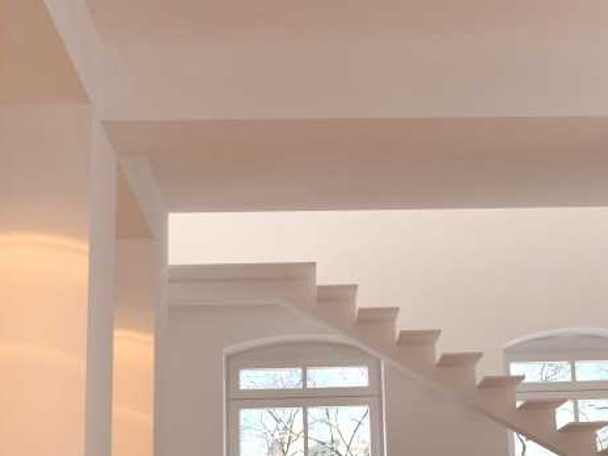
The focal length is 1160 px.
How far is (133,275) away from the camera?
767 centimetres

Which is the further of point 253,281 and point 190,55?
point 253,281

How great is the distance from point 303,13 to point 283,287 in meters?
3.63

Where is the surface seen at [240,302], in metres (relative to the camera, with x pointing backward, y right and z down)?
(-9.04, -0.49, 0.58)

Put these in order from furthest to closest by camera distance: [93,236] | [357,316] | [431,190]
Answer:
1. [357,316]
2. [431,190]
3. [93,236]

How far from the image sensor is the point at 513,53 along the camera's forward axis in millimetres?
5899

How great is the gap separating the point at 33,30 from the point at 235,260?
16.2 feet

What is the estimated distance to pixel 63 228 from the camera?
5433 millimetres

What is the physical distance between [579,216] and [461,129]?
4143 mm

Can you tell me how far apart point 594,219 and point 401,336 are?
92.6 inches

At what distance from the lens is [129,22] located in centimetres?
570

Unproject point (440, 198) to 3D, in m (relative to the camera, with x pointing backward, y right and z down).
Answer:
(-8.29, 0.98, -0.21)

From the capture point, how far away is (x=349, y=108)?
582 cm

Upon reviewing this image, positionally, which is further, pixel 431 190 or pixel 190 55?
pixel 431 190

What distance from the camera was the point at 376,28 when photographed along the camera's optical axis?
576 cm

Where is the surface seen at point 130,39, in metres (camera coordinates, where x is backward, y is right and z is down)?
(-5.87, -0.85, -0.92)

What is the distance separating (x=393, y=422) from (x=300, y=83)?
4.18 meters

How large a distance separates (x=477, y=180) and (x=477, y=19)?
238 cm

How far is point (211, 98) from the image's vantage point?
584cm

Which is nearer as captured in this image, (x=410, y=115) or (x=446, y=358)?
(x=410, y=115)

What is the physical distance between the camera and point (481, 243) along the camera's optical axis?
971cm

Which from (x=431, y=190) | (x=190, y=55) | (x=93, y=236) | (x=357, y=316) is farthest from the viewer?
(x=357, y=316)

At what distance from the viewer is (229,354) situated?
32.0 feet
